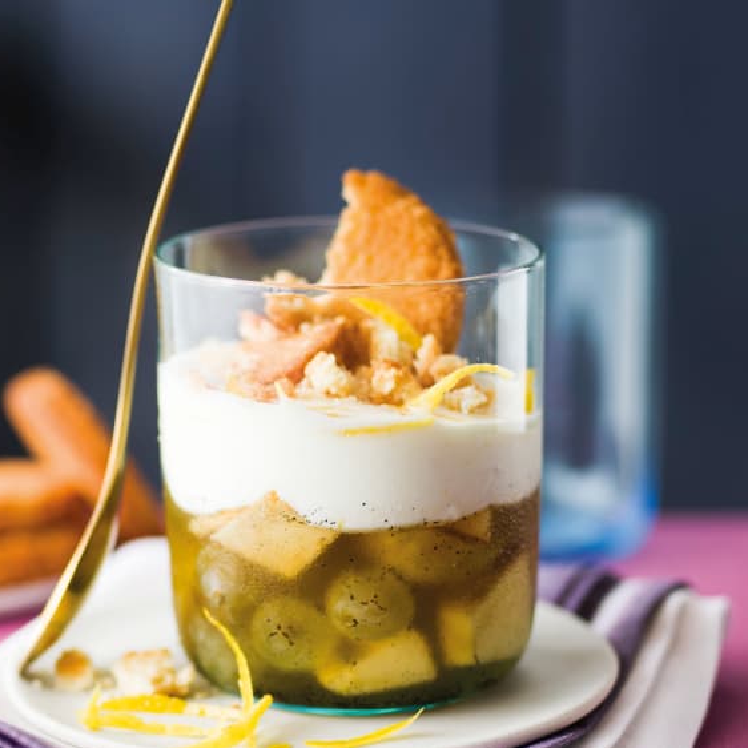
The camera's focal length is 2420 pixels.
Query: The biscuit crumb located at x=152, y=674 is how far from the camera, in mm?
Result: approximately 518 millimetres
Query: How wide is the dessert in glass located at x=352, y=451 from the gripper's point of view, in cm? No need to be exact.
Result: approximately 8 centimetres
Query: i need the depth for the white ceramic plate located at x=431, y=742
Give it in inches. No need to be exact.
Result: approximately 19 inches
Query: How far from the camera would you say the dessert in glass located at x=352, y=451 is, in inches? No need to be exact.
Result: approximately 19 inches
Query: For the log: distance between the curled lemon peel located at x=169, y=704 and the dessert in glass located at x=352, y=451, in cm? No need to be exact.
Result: approximately 7 centimetres
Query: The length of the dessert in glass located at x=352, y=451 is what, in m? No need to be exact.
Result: approximately 0.11 metres
